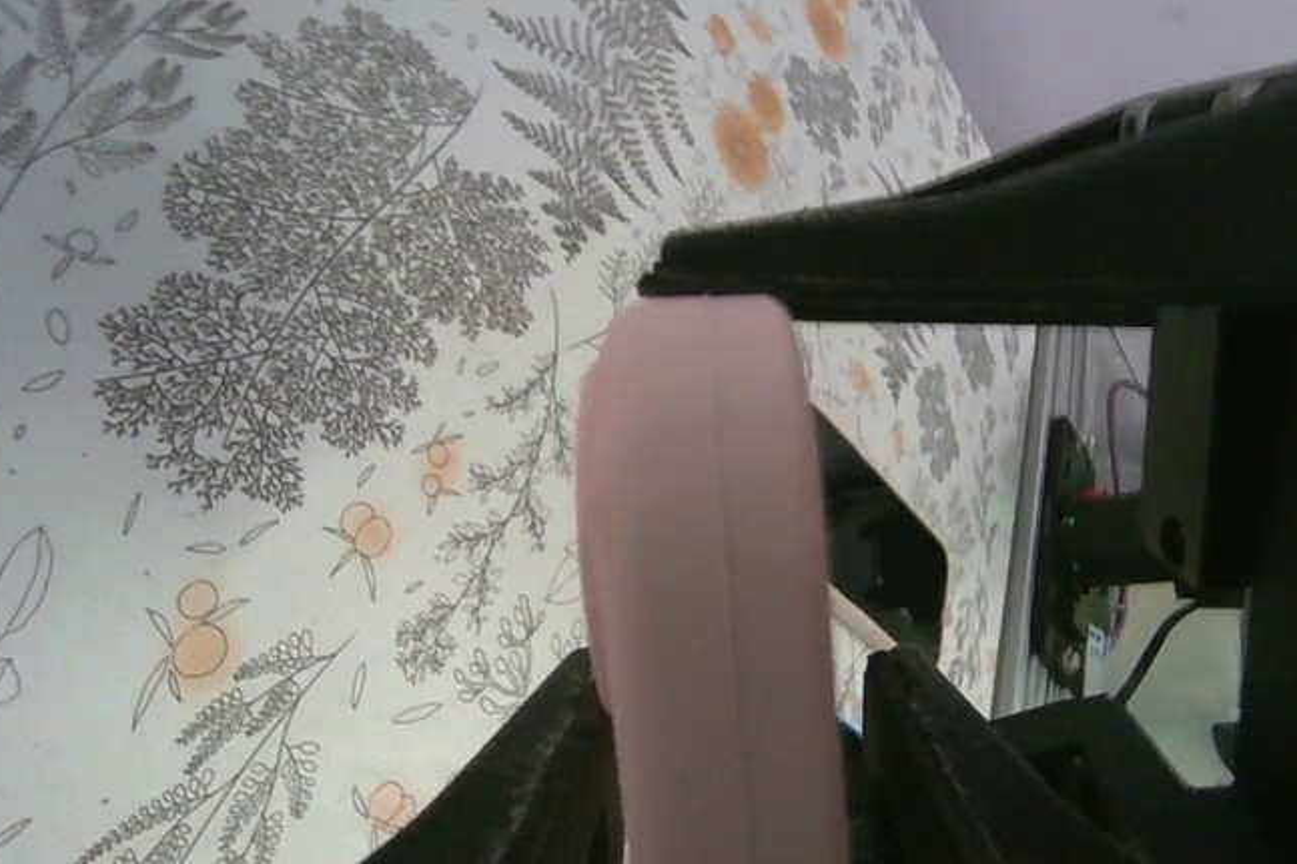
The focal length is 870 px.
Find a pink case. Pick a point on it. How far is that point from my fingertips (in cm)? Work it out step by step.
Where the fingertips would meet: at (743, 694), depth ≈ 9.5 cm
Pink case: at (696, 444), depth ≈ 6.6 cm
Forward = object depth − fingertip depth = 6.6 − 9.5 = -2.9 cm
Right of the fingertips ≈ -0.4 cm
Down from the fingertips ≈ -3.0 cm
Distance = √(forward² + right² + down²) = √((-2.9)² + (-0.4)² + (-3.0)²) = 4.2 cm
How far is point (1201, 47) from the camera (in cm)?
64.3
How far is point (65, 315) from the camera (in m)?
0.183
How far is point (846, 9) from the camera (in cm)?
53.3
